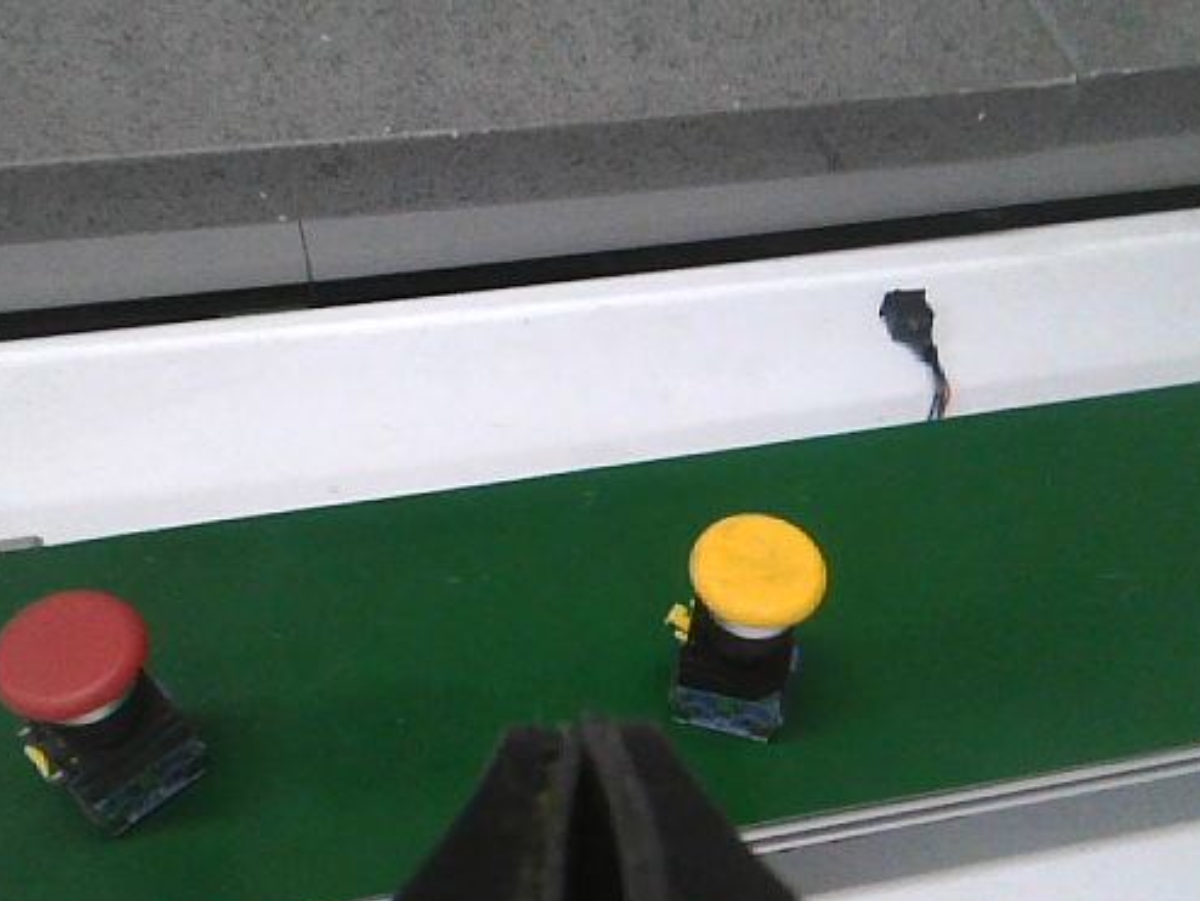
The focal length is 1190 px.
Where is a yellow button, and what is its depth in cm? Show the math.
Location: (761, 576)
Edge pixels: (691, 569), (827, 569)
Span in pixels = 827 − 691 = 136 px
Actual span ≈ 3.8 cm
Depth = focal length × actual span ÷ span in pixels = 1190 × 3.8 ÷ 136 = 33.2 cm
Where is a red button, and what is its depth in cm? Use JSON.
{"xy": [66, 656], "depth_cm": 31.0}
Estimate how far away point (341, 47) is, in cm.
55.3
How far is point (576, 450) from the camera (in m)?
0.537
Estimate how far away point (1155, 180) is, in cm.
64.1
